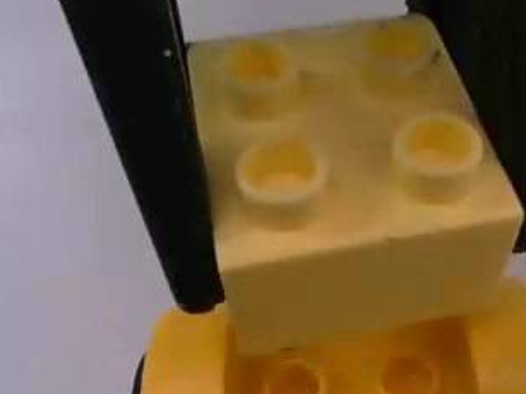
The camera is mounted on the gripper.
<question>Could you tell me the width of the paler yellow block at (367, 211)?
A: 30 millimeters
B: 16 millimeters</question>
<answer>A: 30 millimeters</answer>
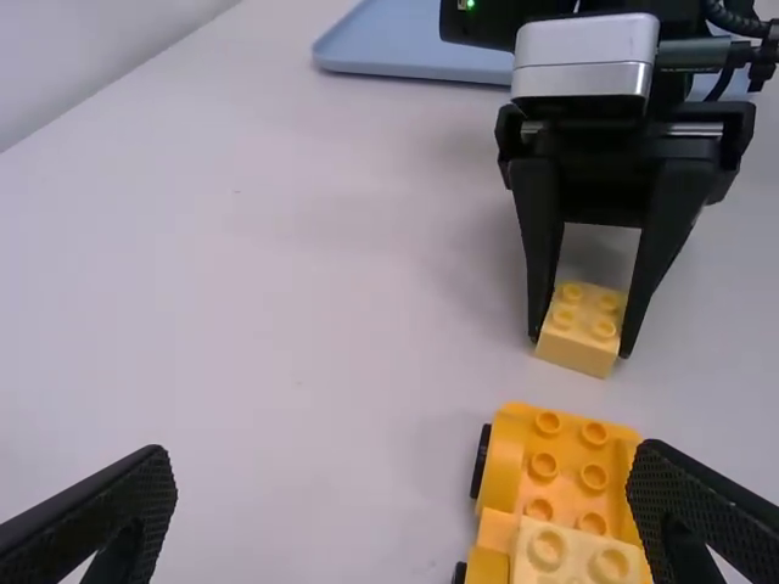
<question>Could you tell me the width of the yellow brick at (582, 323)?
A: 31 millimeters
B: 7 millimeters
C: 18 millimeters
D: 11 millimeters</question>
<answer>A: 31 millimeters</answer>
